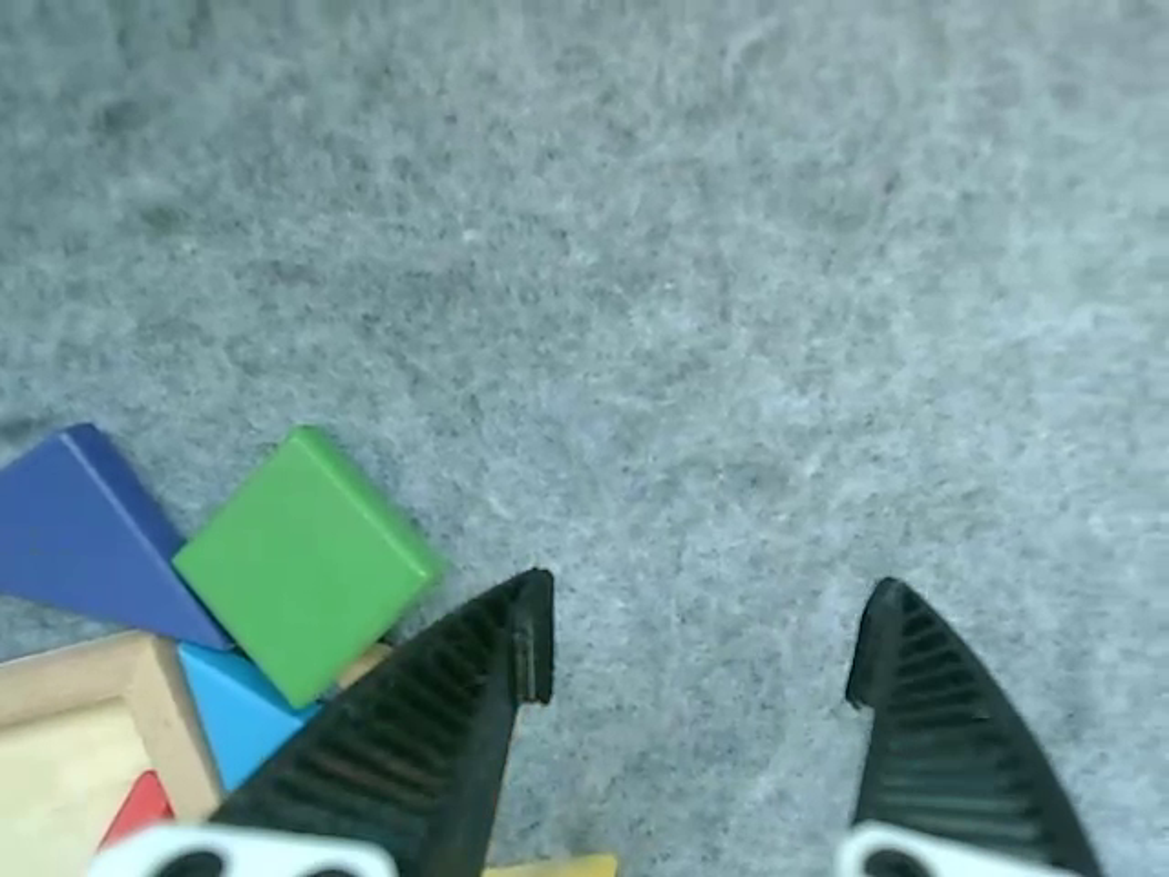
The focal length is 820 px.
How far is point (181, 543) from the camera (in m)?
0.152
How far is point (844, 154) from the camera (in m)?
0.131
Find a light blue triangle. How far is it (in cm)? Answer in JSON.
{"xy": [245, 717], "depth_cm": 15.1}
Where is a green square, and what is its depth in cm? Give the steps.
Pixel: (305, 565)
Edges: (233, 636), (377, 493)
Apparent span = sqrt((377 - 233)**2 + (636 - 493)**2) = 203 px
Physical span ~ 3.5 cm
Distance from the camera = focal length * physical span / apparent span = 820 * 3.5 / 203 = 14.1 cm
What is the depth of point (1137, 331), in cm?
13.5
